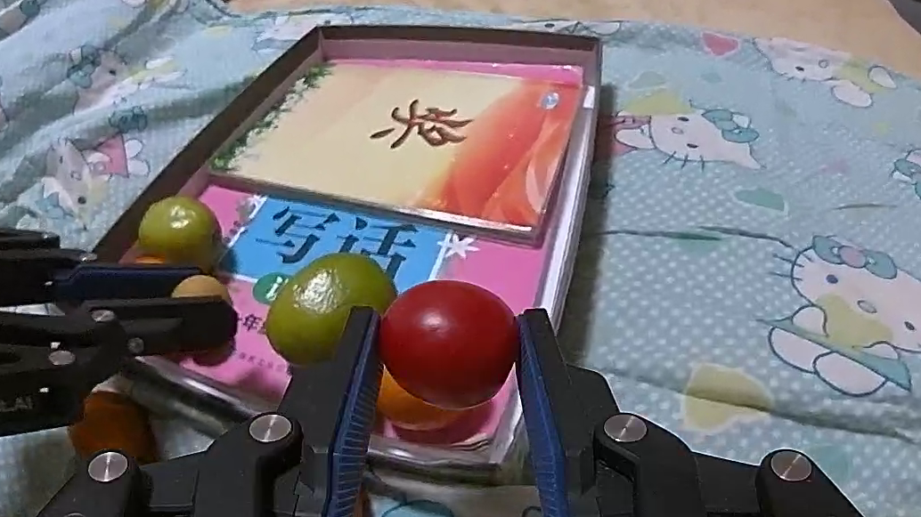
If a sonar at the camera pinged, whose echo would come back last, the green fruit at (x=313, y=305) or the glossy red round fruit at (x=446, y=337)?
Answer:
The green fruit
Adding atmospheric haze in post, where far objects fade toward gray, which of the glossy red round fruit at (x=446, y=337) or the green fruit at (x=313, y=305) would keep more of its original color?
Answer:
The glossy red round fruit
